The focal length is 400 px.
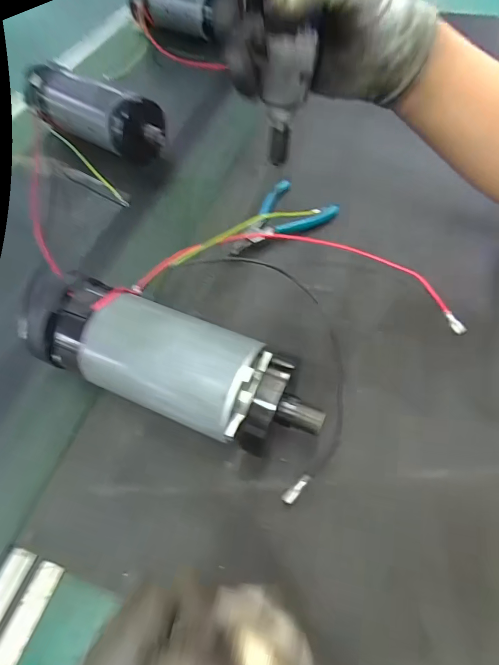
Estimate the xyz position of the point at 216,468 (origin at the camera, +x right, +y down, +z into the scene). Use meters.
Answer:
(-0.026, 0.109, 0.320)

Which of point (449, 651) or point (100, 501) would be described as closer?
point (449, 651)

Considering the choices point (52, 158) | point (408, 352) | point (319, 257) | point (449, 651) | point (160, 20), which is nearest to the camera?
point (449, 651)

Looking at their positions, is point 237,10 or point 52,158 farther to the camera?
point 52,158

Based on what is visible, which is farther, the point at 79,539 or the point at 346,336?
the point at 346,336

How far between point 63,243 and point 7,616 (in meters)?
0.396

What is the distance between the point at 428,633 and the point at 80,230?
530 mm

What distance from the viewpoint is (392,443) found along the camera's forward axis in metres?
0.323

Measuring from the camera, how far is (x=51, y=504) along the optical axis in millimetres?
301

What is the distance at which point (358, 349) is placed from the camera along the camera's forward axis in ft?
1.234

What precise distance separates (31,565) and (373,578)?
0.788 feet

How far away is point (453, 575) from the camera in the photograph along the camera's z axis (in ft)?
0.890

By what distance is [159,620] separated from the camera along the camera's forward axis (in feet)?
0.383

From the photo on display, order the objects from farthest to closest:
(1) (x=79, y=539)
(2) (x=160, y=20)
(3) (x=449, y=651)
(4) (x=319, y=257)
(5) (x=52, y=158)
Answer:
(2) (x=160, y=20)
(5) (x=52, y=158)
(4) (x=319, y=257)
(1) (x=79, y=539)
(3) (x=449, y=651)

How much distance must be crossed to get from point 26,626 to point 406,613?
0.821ft

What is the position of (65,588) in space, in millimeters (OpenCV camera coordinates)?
(-126, 176, 276)

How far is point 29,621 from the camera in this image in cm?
26.7

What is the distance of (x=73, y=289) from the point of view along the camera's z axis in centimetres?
33.0

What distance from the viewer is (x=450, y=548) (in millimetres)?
280

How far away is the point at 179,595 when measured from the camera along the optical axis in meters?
0.124

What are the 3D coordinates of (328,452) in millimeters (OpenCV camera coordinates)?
(64, 97, 323)

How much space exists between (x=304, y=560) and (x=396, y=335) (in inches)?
8.35

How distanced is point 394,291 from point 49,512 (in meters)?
0.361
